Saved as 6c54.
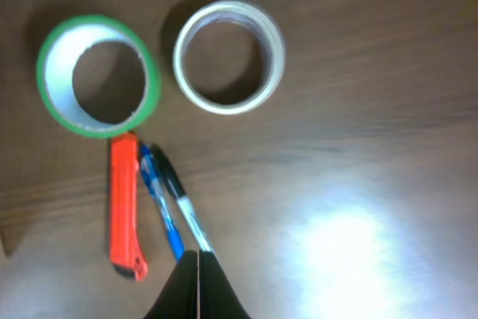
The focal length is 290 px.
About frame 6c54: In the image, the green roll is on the left.
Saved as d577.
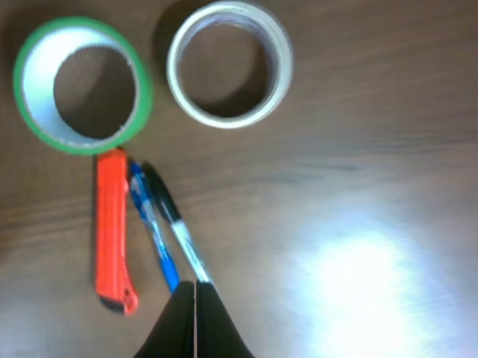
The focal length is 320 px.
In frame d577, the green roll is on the left.
